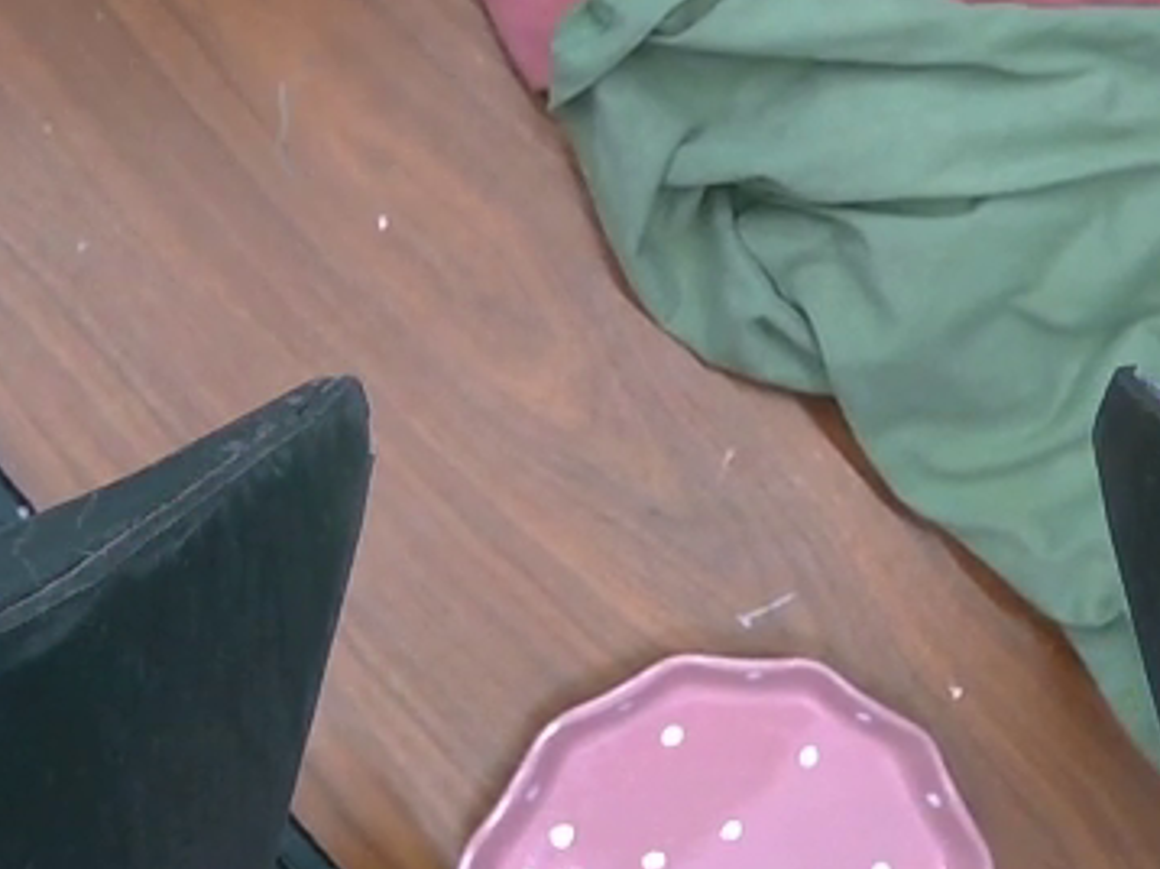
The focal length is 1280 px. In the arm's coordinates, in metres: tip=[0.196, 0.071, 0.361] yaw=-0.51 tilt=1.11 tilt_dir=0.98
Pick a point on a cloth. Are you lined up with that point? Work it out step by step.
Cloth: pixel (899, 199)
Going straight down, the gripper lands at: (593, 503)
Offset right in the picture: about 0.102 m
Offset up in the picture: about 0.104 m
Picture right, in the arm's axes = (cos(yaw), sin(yaw)) = (cos(-0.51), sin(-0.51)) = (0.873, -0.488)
Picture up, in the arm's axes = (-sin(yaw), cos(yaw)) = (0.488, 0.873)
Move = offset right * picture right + offset up * picture up = 0.102 * (0.873, -0.488) + 0.104 * (0.488, 0.873) = (0.140, 0.041) m
Target = tip + move = (0.196, 0.071) + (0.140, 0.041) = (0.336, 0.112) m
Distance to move = sqrt(0.140^2 + 0.041^2) = 0.146 m
Lined up (within 0.02 m)? 0.146 >= 0.02, so no
